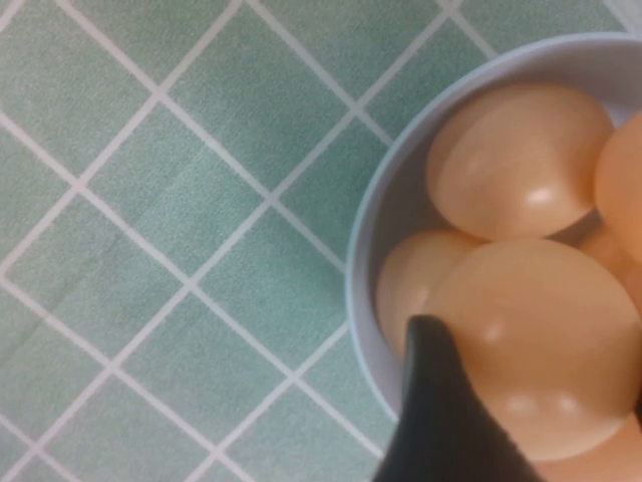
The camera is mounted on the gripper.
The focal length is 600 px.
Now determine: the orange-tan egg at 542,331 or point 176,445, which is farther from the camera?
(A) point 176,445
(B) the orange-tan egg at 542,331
A
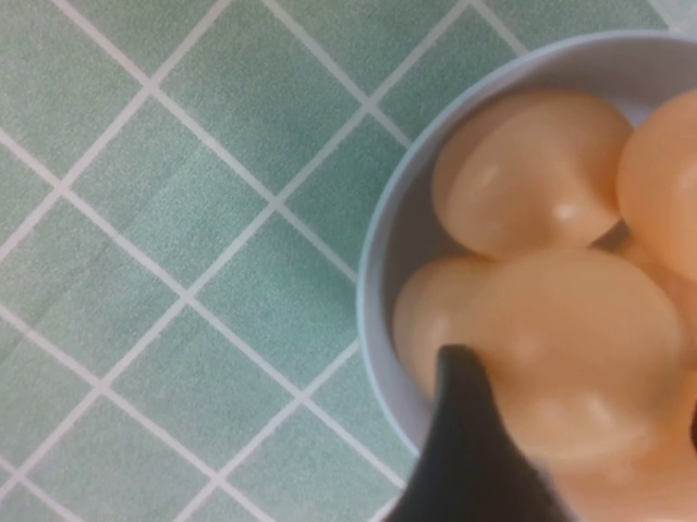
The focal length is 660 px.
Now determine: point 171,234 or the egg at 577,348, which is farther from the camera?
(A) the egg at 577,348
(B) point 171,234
B
